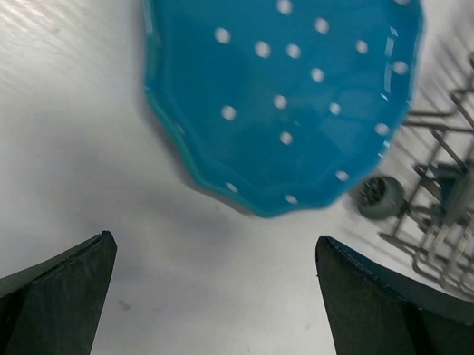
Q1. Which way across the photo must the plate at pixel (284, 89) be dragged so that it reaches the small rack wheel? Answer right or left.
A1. Right

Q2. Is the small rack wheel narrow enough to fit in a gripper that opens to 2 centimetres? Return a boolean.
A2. False

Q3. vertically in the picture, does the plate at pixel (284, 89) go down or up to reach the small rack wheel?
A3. Down

